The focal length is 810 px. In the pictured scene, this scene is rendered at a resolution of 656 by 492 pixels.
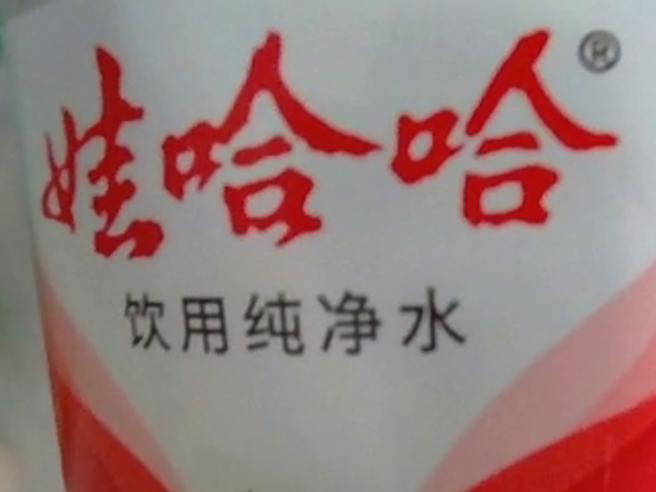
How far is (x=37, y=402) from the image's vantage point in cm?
31.9

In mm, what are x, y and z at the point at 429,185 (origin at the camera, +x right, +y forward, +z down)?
(6, 51, -4)

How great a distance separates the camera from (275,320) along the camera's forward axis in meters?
0.054

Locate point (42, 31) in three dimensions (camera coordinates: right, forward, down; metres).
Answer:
(-0.021, 0.061, -0.015)

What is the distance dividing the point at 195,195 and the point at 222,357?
11mm

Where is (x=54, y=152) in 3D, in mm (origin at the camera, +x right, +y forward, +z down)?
(-20, 61, -7)

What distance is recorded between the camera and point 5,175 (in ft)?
1.129

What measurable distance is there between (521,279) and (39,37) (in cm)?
3.9

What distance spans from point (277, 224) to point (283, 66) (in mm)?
10

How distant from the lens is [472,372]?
51mm

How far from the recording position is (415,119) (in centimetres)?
5.1

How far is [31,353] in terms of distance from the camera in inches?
12.74

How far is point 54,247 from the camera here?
2.45 inches

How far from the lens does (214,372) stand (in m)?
0.055

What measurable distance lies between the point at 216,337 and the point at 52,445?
287 mm

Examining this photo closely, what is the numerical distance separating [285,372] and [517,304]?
1.6 cm

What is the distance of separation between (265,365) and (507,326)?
0.016 metres

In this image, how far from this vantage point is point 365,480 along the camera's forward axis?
0.052 m
